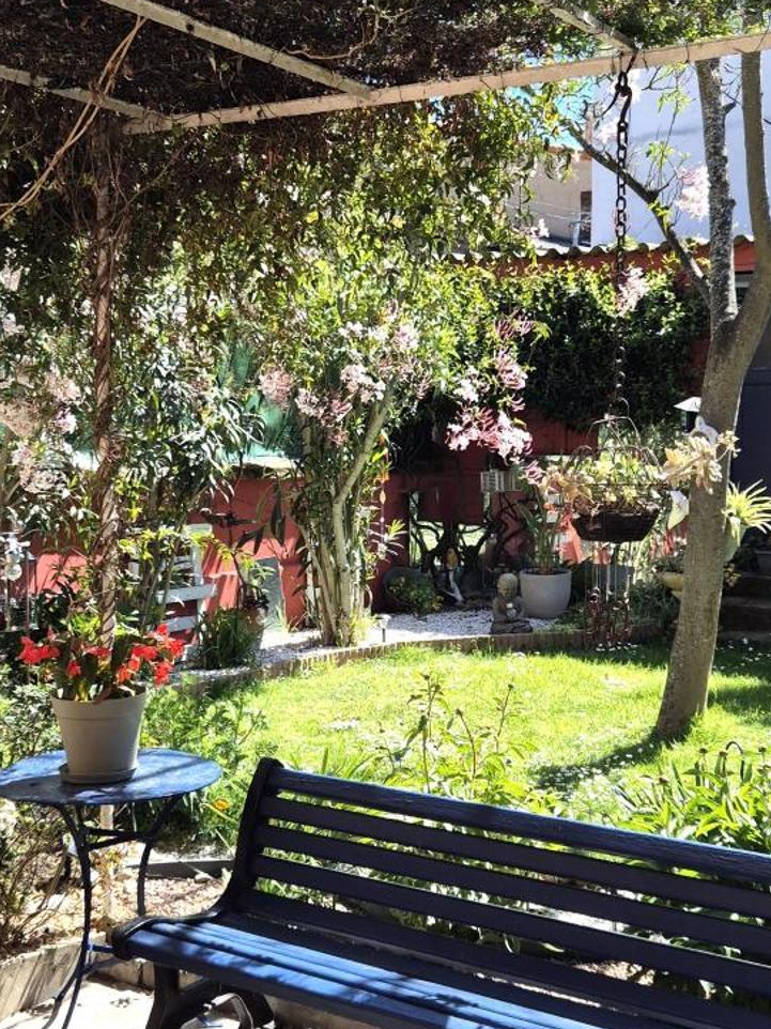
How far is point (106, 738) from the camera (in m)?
4.488
